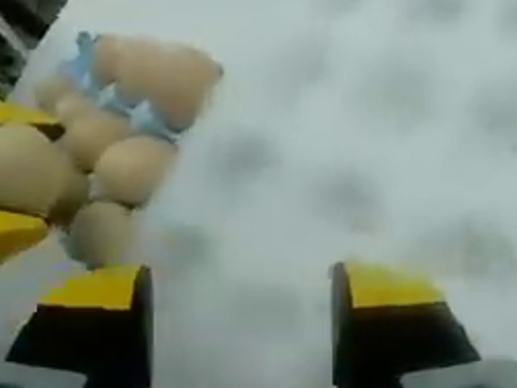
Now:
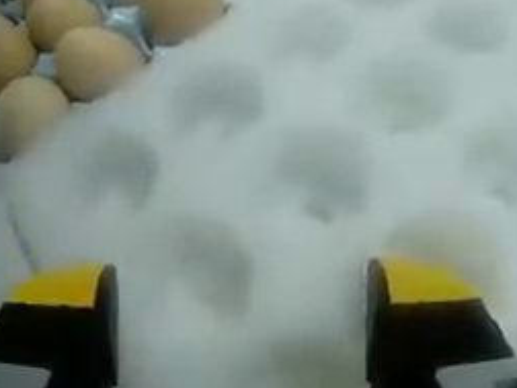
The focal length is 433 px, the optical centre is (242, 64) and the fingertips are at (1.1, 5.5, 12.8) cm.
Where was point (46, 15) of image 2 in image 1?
[80, 145]
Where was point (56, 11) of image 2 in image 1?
[87, 139]
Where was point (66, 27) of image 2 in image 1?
[101, 149]
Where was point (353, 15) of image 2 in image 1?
[332, 27]
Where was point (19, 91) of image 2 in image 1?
[87, 217]
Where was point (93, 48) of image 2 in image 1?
[128, 162]
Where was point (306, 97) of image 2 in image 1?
[312, 132]
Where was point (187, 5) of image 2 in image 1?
[188, 84]
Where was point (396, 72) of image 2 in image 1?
[388, 73]
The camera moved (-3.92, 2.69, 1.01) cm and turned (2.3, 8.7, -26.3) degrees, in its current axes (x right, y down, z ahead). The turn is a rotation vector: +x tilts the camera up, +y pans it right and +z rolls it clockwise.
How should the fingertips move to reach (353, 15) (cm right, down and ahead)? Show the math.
Same point in image 1: (332, 27)
Lens distortion: small
Without the rotation = (332, 27) rotated by (-2.3, -8.7, 26.3) degrees = (270, 73)
Disparity in x = 270 − 353 = -83 px
Pixels from centre = 270 − 242 = 28 px
Depth = (focal length × move right − pixels from centre × move ahead) ÷ disparity = (433 × (-3.92) − 28 × 1.01) ÷ (-83) = (-1697.36 − 28.28) ÷ (-83) = -1725.64 ÷ (-83) = 20.8 cm
Right of the camera ≈ 5.5 cm
Down from the camera ≈ -2.4 cm
Offset = (right, down, depth) − fingertips = (5.5, -2.4, 20.8) − (1.1, 5.5, 12.8) = (4.4, -7.9, 8.0) cm
Would the fingertips close on that exact spot? no
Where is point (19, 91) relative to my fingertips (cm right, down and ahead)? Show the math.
Same point in image 1: (87, 217)
Lens distortion: large, but it has little effect on this depth
Without the rotation = (87, 217) rotated by (-2.3, -8.7, 26.3) degrees = (-55, 141)
Disparity in x = -55 − 19 = -74 px
Pixels from centre = -55 − 242 = -297 px
Depth = (focal length × move right − pixels from centre × move ahead) ÷ disparity = (433 × (-3.92) − (-297) × 1.01) ÷ (-74) = (-1697.36 − (-299.97)) ÷ (-74) = -1397.39 ÷ (-74) = 18.9 cm
Right of the camera ≈ -10.7 cm
Down from the camera ≈ 1.3 cm
Offset = (right, down, depth) − fingertips = (-10.7, 1.3, 18.9) − (1.1, 5.5, 12.8) = (-11.8, -4.2, 6.1) cm
Would the fingertips close on that exact spot? no
